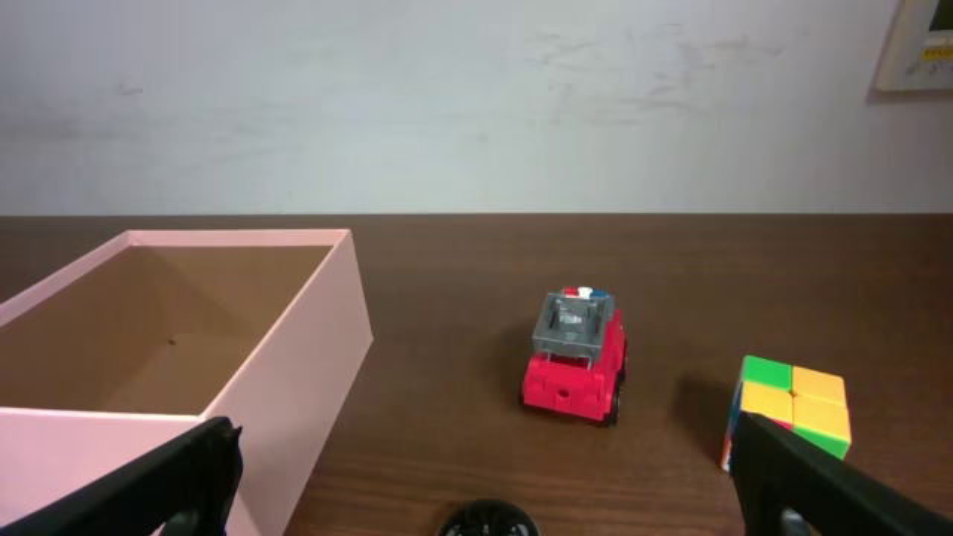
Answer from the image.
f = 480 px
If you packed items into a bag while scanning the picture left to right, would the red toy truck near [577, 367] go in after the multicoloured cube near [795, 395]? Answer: no
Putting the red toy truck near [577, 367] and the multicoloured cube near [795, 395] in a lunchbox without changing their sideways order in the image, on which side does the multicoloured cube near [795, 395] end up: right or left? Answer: right
